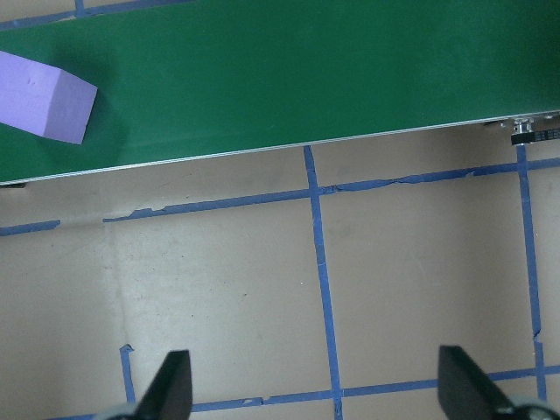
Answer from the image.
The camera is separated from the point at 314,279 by 48.2 centimetres.
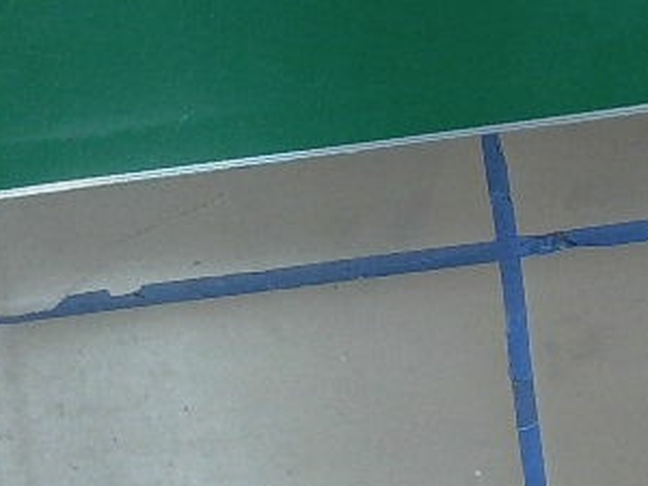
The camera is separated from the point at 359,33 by 40.7 centimetres.
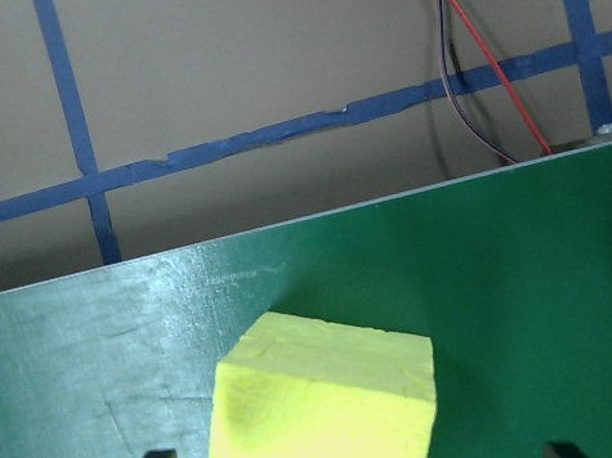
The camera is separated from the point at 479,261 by 20.1 centimetres.
